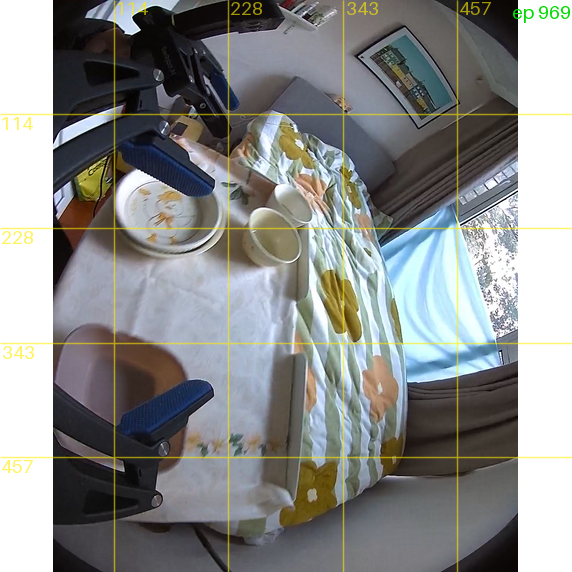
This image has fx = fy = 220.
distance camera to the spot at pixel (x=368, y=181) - 149 centimetres
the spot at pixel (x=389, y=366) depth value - 87 centimetres
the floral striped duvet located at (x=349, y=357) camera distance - 74 centimetres
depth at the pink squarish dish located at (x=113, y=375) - 19 centimetres
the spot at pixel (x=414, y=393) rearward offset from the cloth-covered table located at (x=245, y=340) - 62 centimetres
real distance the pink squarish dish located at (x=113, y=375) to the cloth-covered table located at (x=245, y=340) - 20 centimetres
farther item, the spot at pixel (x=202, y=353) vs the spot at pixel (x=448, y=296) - the spot at pixel (x=448, y=296)
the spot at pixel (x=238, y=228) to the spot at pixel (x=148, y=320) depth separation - 16 centimetres
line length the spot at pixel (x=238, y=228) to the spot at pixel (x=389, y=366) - 90 centimetres
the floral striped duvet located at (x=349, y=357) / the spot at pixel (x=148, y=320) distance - 69 centimetres
